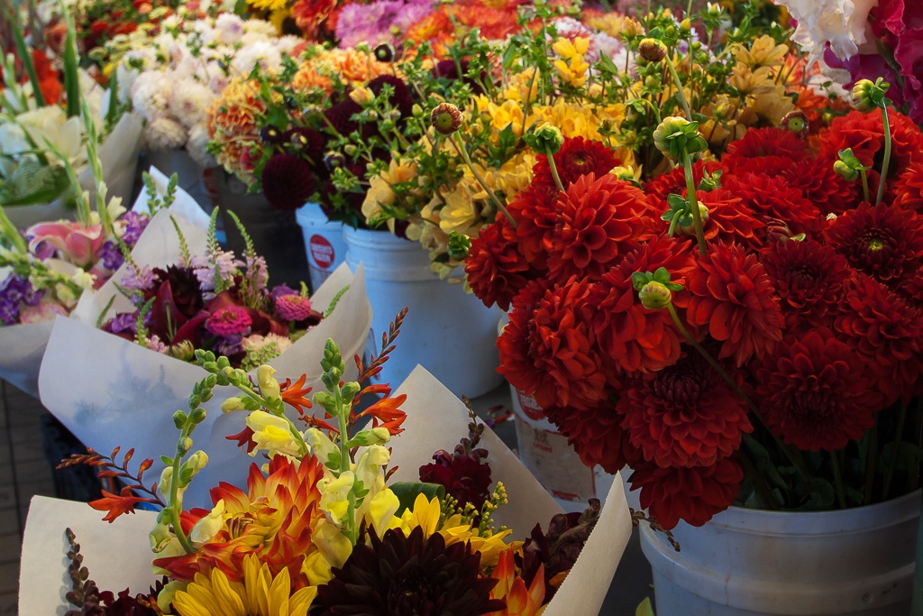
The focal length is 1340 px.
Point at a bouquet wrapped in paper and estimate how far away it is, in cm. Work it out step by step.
Pixel: (175, 336)
Edges: (39, 389), (362, 283)
Apparent size = √((362 − 39)² + (389 − 283)²) = 340 px
Actual size ≈ 43.9 cm
Distance = focal length × actual size / apparent size = 1340 × 43.9 / 340 = 173.0 cm
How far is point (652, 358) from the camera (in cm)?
112.0
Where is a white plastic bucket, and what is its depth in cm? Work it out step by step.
Pixel: (430, 316)
Edges: (349, 227), (489, 390)
Apparent size = √((489 − 349)² + (390 − 227)²) = 215 px
Actual size ≈ 34.4 cm
Distance = focal length × actual size / apparent size = 1340 × 34.4 / 215 = 214.4 cm
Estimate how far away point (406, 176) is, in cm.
174.9
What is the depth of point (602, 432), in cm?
118.5
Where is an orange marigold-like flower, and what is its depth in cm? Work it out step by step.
Pixel: (260, 523)
Edges: (173, 578), (322, 476)
Apparent size = √((322 − 173)² + (578 − 476)²) = 181 px
Actual size ≈ 14.7 cm
Distance = focal length × actual size / apparent size = 1340 × 14.7 / 181 = 108.8 cm
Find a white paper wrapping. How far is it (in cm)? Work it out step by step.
Pixel: (163, 384)
Edges: (52, 412), (362, 343)
Apparent size = √((362 − 52)² + (412 − 343)²) = 318 px
Actual size ≈ 36.1 cm
Distance = focal length × actual size / apparent size = 1340 × 36.1 / 318 = 152.1 cm
